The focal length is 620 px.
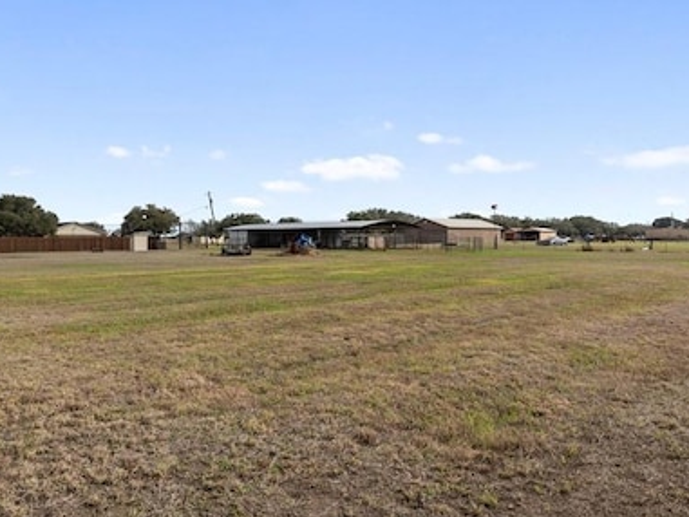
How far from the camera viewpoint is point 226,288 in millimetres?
18486

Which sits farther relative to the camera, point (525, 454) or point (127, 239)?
point (127, 239)

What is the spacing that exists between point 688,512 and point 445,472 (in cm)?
149

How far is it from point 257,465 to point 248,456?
0.21 m

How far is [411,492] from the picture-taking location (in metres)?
4.35

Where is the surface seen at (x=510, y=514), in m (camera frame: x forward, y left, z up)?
(4.10, -1.03, -1.62)

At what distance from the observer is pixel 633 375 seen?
8.08m

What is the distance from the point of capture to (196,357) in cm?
842

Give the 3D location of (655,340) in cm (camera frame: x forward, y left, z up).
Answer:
(1048, -484, -129)

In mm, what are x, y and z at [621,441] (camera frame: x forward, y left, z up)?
(5589, -2299, -1547)

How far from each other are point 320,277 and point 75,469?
19.0m

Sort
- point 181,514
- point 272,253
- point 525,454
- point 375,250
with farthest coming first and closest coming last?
point 375,250
point 272,253
point 525,454
point 181,514

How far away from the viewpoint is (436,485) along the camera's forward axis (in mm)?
4489

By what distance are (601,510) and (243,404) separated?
3.35 meters

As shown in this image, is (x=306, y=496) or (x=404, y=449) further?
(x=404, y=449)

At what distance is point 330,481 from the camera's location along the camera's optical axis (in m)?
4.47

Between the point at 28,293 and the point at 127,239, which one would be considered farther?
the point at 127,239

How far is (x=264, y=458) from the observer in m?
4.85

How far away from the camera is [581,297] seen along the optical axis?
16713mm

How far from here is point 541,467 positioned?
4924 millimetres

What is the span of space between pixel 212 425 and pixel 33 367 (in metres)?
3.46

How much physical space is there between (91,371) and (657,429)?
615cm

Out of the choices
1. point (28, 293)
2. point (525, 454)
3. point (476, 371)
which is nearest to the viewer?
point (525, 454)
